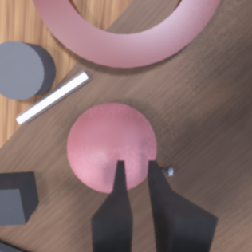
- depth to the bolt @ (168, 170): 190 millimetres
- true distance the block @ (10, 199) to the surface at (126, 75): 118 millimetres
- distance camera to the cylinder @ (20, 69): 151 millimetres
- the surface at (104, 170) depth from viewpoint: 135 millimetres
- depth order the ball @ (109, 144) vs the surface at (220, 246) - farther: the surface at (220, 246)
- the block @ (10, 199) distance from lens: 172 millimetres
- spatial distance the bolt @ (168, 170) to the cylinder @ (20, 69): 124 millimetres
